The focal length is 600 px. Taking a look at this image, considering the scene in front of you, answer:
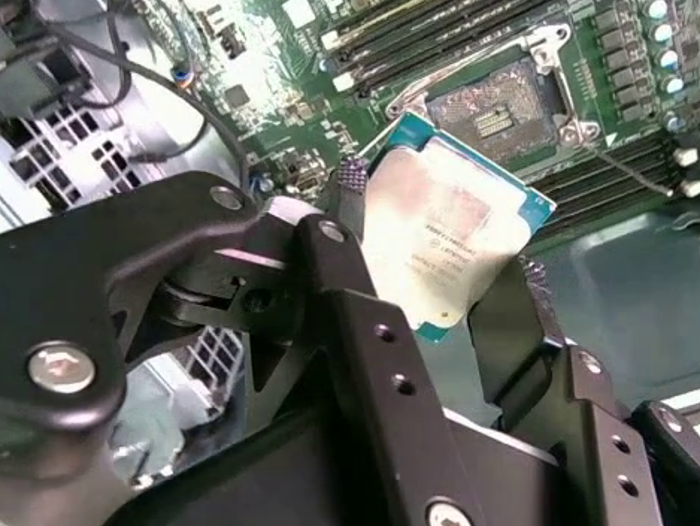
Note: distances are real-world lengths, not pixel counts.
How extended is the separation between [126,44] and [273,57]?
8.5 centimetres

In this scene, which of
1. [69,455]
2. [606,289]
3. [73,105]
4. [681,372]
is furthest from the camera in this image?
[73,105]

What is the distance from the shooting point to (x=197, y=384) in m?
0.344

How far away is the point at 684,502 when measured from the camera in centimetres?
9.4

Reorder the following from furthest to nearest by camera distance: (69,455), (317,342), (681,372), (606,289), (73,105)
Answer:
(73,105) → (606,289) → (681,372) → (317,342) → (69,455)

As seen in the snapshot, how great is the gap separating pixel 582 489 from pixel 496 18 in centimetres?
26.8

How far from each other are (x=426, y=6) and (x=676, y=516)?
0.263 meters

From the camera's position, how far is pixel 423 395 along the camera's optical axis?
78 millimetres

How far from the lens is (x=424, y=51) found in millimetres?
307

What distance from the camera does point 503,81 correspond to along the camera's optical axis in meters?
0.311

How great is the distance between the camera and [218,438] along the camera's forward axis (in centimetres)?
36.6

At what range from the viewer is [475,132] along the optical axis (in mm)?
326

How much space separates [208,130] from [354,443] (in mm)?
311

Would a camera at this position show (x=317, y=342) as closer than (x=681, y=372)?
Yes

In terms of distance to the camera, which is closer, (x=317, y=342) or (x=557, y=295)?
(x=317, y=342)

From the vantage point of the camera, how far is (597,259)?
1.113 ft

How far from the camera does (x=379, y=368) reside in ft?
0.259

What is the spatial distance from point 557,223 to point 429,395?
0.297m

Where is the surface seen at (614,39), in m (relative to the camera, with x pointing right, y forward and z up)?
(0.133, 0.292, 0.112)

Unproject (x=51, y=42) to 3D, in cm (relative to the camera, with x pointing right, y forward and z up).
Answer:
(-13.3, 27.4, 9.8)

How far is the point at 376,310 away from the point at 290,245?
0.028 m

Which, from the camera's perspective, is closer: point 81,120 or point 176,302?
point 176,302

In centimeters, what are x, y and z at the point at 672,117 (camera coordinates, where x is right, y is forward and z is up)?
(17.3, 30.9, 7.8)
